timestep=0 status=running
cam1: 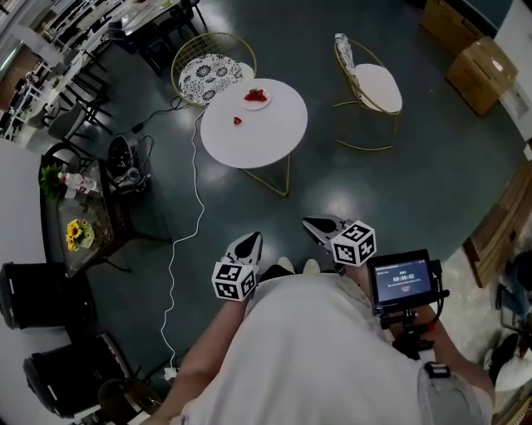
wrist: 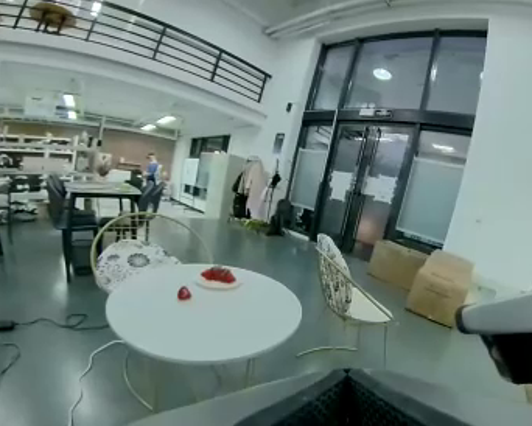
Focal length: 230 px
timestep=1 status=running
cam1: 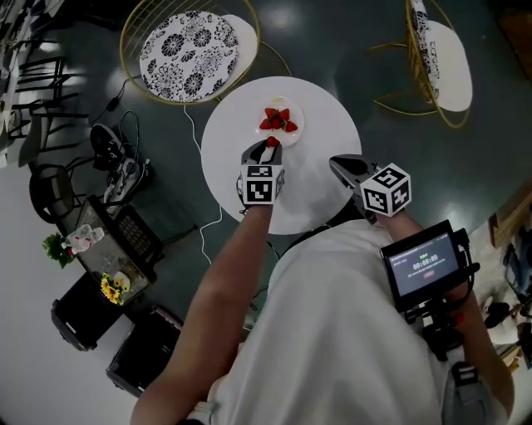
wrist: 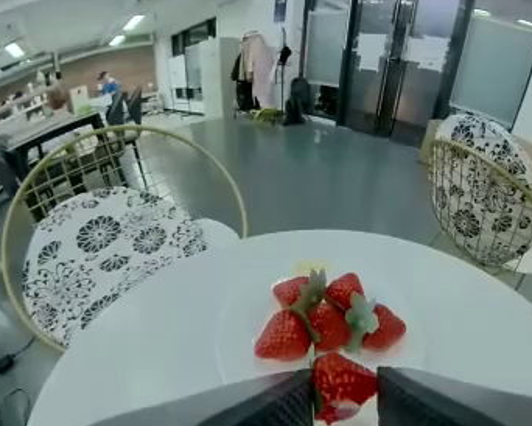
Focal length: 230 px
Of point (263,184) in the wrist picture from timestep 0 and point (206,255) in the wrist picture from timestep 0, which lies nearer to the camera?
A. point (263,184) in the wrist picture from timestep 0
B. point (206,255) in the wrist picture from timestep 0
B.
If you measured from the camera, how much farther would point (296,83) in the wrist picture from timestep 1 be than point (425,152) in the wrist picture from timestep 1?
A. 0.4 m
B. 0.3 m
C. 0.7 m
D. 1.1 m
D.
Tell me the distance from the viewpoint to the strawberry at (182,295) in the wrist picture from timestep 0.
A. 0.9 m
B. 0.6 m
B.
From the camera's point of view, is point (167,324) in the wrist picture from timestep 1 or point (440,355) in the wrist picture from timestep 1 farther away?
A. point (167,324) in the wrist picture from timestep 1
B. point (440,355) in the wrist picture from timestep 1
A.
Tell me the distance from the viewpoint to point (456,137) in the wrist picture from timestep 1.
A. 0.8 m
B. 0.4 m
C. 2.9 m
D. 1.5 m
B.
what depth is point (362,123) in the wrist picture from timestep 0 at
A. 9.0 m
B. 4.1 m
B.
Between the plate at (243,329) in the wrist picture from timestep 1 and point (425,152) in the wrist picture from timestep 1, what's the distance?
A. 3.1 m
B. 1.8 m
A.
